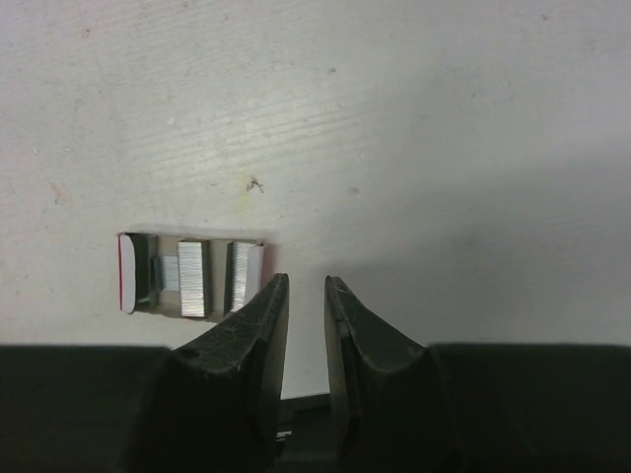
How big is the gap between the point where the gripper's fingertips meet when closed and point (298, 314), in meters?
0.040

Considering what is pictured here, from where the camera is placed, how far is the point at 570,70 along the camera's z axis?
0.153 meters

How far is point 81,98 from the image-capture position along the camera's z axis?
182 millimetres

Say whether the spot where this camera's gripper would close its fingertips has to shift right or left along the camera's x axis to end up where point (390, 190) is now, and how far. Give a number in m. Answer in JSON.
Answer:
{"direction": "right", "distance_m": 0.037}

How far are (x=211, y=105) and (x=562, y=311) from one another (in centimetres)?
18.0

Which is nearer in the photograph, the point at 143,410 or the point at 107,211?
the point at 143,410

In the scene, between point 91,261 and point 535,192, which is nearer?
point 535,192

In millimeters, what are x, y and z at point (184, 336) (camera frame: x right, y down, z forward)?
(-64, 51, 193)

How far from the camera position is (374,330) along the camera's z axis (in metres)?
0.090

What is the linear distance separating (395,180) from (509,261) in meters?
0.060

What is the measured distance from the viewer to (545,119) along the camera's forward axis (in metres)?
0.157

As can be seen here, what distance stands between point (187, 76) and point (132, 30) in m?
0.033

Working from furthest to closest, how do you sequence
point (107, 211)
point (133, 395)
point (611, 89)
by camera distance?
point (107, 211) > point (611, 89) > point (133, 395)

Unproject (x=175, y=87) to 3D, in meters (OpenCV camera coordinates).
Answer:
(-0.063, -0.067, 0.175)

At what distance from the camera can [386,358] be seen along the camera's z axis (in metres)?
0.073

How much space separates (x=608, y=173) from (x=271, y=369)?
15.7cm

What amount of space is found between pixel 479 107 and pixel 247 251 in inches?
4.63

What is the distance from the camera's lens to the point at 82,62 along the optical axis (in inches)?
7.06

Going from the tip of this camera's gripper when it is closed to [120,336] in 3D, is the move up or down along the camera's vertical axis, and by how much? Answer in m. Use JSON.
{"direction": "down", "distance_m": 0.033}

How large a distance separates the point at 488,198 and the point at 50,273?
0.216 m

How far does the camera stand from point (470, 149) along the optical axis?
0.163 m

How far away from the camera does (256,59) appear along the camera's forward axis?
0.554ft

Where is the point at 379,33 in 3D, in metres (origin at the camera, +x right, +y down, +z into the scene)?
(0.027, -0.084, 0.161)

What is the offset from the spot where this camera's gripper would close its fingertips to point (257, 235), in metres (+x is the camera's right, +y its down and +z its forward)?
(-0.023, -0.019, 0.031)

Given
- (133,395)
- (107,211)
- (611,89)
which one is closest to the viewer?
(133,395)

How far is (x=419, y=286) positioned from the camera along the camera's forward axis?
17.4 centimetres
